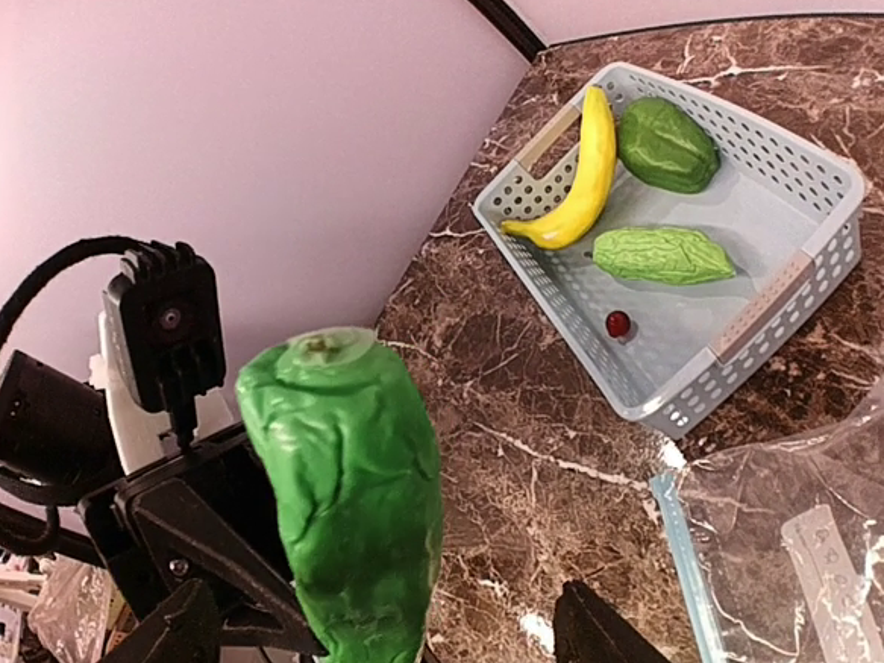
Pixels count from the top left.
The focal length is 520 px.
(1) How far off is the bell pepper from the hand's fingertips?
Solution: 414mm
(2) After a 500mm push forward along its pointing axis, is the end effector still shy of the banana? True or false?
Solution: false
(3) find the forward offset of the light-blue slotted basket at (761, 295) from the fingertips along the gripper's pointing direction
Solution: 157mm
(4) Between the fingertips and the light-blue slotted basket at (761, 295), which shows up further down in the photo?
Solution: the fingertips
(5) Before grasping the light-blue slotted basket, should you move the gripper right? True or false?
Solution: true
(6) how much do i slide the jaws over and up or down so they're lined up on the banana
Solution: 164mm to the right; 48mm up
